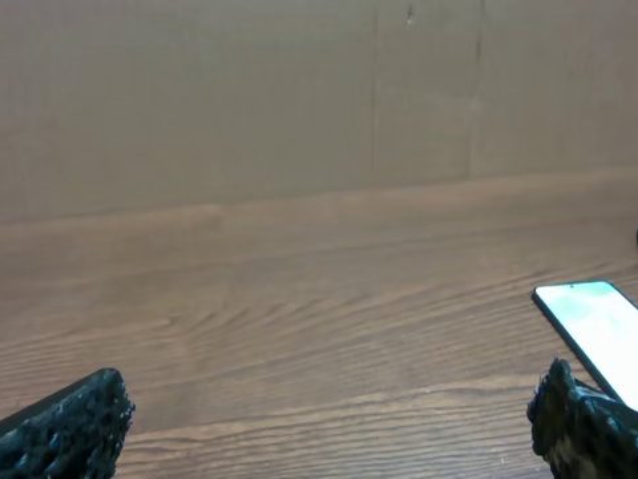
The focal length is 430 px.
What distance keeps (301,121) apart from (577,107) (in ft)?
1.36

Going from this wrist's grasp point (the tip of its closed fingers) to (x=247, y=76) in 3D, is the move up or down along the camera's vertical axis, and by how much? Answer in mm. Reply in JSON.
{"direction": "up", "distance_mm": 242}

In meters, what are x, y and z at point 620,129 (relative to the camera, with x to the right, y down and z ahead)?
(0.471, -0.171, 0.648)

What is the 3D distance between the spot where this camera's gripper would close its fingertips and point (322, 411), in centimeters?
21.9

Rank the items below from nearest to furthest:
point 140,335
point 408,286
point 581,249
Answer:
point 140,335
point 408,286
point 581,249

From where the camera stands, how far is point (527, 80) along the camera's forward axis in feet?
1.96

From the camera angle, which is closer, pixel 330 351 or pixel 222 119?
pixel 330 351

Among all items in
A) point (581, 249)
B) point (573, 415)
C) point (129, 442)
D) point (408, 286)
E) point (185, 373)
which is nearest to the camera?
point (573, 415)

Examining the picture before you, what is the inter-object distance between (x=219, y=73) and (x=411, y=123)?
0.872 ft

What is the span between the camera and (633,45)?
1.933ft

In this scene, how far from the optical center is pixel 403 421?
0.937 feet

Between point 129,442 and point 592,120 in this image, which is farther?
point 592,120

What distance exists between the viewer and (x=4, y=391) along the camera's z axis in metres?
0.33

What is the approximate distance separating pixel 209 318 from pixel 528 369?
269 mm

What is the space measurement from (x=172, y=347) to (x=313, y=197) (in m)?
0.32

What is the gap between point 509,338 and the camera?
0.35m

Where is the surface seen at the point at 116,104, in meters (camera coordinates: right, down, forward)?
(-0.254, -0.170, 0.553)

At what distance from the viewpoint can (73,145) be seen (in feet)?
1.87

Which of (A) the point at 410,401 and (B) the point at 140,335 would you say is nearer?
(A) the point at 410,401

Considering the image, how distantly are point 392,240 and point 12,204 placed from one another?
507mm

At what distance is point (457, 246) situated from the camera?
47.6 centimetres

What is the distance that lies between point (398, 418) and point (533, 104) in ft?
1.72

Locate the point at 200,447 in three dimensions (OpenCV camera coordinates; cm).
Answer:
(-7.6, 13.3, 27.9)

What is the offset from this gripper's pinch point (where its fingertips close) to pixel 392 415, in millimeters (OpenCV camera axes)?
(47, 85, 194)

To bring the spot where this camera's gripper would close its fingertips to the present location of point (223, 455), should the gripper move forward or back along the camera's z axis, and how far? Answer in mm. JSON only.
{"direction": "forward", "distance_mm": 178}

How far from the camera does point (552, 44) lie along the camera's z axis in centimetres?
57.8

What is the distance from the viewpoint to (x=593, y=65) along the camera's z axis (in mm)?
596
